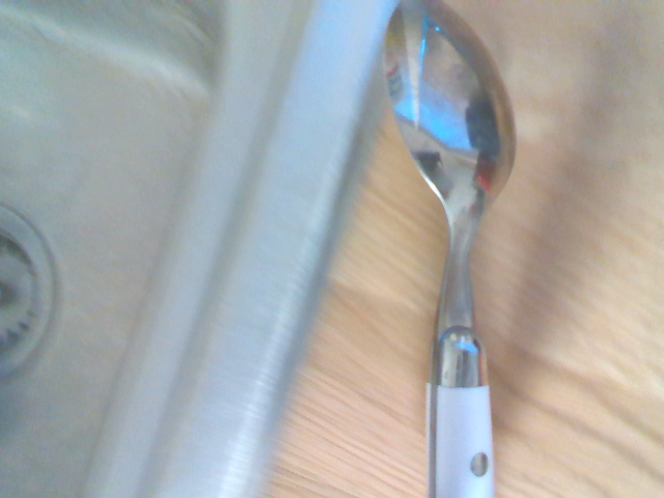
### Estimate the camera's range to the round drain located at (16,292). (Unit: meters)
0.381 meters

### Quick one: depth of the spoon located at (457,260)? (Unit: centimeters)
16.7 centimeters

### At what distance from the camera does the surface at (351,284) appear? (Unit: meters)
0.172 meters

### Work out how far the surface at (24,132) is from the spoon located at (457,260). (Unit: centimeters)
31.2 centimeters

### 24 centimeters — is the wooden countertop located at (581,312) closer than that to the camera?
yep

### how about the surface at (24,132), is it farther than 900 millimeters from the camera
nope

